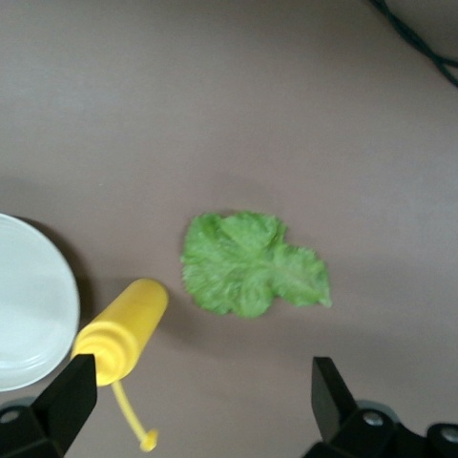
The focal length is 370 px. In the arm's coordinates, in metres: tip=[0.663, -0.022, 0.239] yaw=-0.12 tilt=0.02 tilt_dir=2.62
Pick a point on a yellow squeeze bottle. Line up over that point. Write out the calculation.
Yellow squeeze bottle: at (117, 334)
Going straight down, the gripper lands at: (223, 264)
Error right in the image ~ -0.074 m
Error up in the image ~ -0.027 m
Image right, in the arm's axes = (cos(yaw), sin(yaw)) = (cos(-0.12), sin(-0.12)) = (0.993, -0.120)
Image up, in the arm's axes = (-sin(yaw), cos(yaw)) = (0.120, 0.993)
Move = error right * image right + error up * image up = -0.074 * (0.993, -0.120) + (-0.027) * (0.120, 0.993) = (-0.077, -0.018) m
Goal = tip + move = (0.663, -0.022) + (-0.077, -0.018) = (0.586, -0.040) m
Distance to move = sqrt((-0.077)**2 + (-0.018)**2) = 0.079 m
Already lined up (within 0.02 m)? 0.079 >= 0.02, so no
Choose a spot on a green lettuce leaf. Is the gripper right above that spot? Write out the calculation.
Green lettuce leaf: at (240, 264)
Going straight down, the gripper lands at: (223, 264)
Error right in the image ~ 0.019 m
Error up in the image ~ -0.001 m
Image right, in the arm's axes = (cos(yaw), sin(yaw)) = (cos(-0.12), sin(-0.12)) = (0.993, -0.120)
Image up, in the arm's axes = (-sin(yaw), cos(yaw)) = (0.120, 0.993)
Move = error right * image right + error up * image up = 0.019 * (0.993, -0.120) + (-0.001) * (0.120, 0.993) = (0.019, -0.003) m
Goal = tip + move = (0.663, -0.022) + (0.019, -0.003) = (0.682, -0.025) m
Distance to move = sqrt(0.019**2 + (-0.003)**2) = 0.019 m
Lined up (within 0.02 m)? 0.019 < 0.02, so yes
